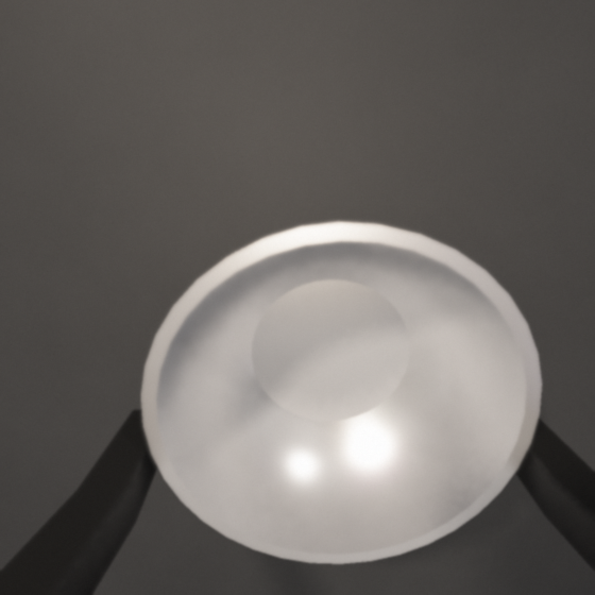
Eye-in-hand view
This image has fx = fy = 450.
I'd like to know the distance between point <532, 150> and the bowl at <341, 393>. Answer: approximately 8 centimeters
Along the viewing direction, how far away is the bowl at <341, 393>? Answer: approximately 12 centimeters
how far away is point <44, 403> from the camera in this shot Answer: approximately 13 centimeters
